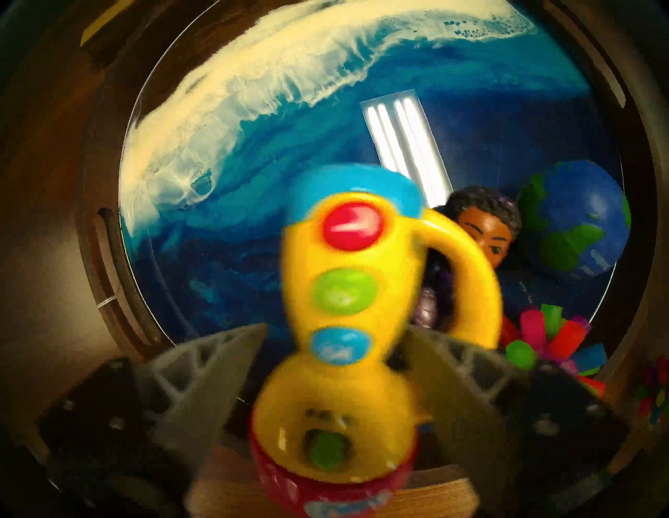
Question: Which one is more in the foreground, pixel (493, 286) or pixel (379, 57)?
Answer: pixel (493, 286)

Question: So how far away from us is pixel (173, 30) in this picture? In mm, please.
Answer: 166 millimetres

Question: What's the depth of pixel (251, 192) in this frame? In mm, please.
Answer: 169 millimetres

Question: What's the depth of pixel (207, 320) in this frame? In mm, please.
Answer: 174 millimetres

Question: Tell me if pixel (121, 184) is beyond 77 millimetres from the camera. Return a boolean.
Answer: true

